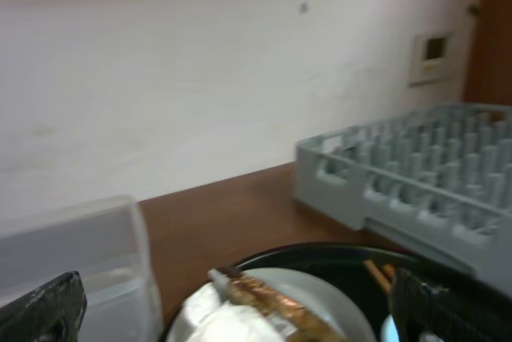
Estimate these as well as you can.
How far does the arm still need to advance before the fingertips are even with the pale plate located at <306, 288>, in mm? 189
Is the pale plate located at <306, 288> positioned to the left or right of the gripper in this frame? right
